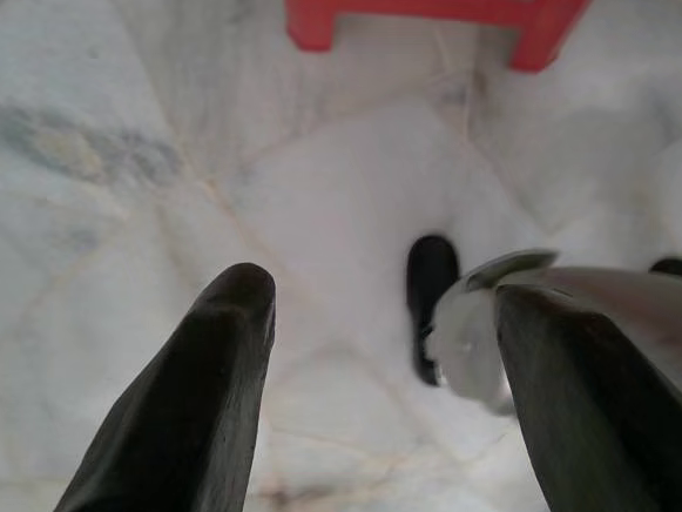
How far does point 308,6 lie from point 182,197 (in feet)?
0.953

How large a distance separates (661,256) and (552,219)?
0.154m

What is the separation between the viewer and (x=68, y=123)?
0.650 m

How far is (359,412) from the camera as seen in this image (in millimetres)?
645

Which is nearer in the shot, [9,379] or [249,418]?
[249,418]

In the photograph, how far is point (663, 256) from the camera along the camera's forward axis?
61.6cm

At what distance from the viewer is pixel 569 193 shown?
2.020ft

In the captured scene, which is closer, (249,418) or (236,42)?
(249,418)

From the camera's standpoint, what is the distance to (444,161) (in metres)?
0.621

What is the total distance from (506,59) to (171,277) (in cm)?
52.6

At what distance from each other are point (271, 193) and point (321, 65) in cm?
17.7

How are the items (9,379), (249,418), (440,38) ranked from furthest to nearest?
(9,379) > (440,38) > (249,418)

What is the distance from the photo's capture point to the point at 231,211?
640 mm

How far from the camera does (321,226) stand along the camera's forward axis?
24.95 inches

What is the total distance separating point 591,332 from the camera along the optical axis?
7.2 centimetres

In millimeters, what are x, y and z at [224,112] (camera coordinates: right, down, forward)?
(-153, -189, 633)

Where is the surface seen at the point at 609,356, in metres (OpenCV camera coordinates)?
(0.039, 0.014, 0.067)

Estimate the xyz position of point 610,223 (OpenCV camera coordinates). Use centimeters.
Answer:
(35.3, -4.2, 61.6)

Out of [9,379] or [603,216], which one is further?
[9,379]

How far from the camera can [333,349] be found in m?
0.642

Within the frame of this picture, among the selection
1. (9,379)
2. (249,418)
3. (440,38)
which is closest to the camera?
(249,418)

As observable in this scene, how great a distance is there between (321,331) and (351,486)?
0.726 ft

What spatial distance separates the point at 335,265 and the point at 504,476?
36.7 cm
